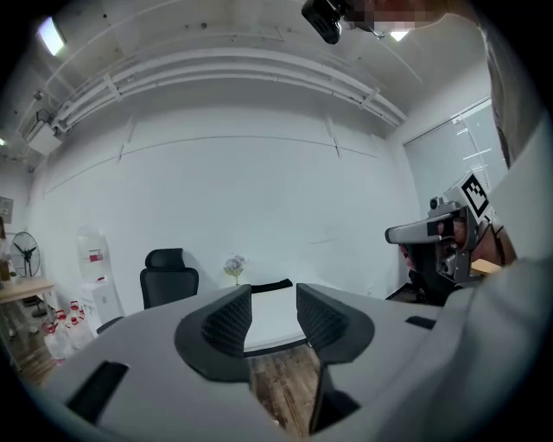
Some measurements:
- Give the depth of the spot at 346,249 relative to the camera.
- 1271 millimetres
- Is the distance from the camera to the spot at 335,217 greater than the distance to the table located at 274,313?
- yes
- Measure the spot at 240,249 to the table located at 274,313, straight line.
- 552 millimetres
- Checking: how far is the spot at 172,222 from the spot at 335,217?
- 1509 millimetres
